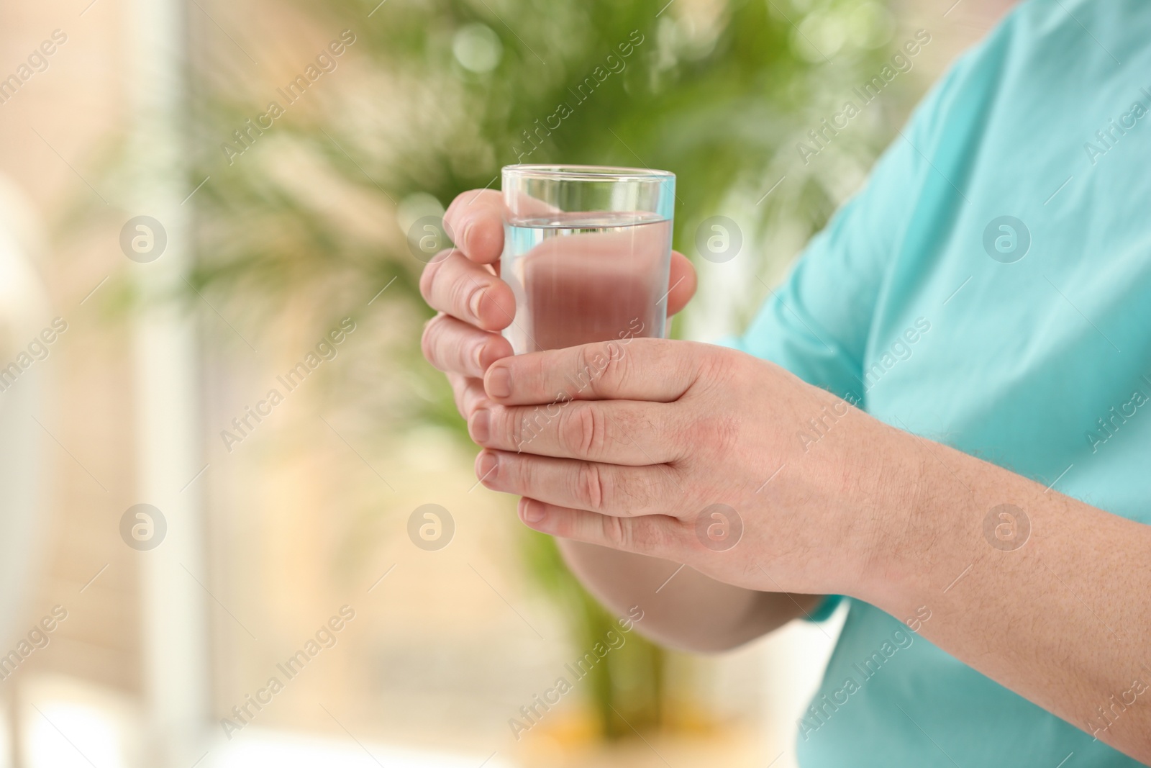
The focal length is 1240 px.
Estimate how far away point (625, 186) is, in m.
0.494
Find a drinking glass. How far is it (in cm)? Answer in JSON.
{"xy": [585, 253], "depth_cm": 50.2}
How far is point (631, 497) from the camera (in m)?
0.490
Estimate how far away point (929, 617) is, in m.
0.502
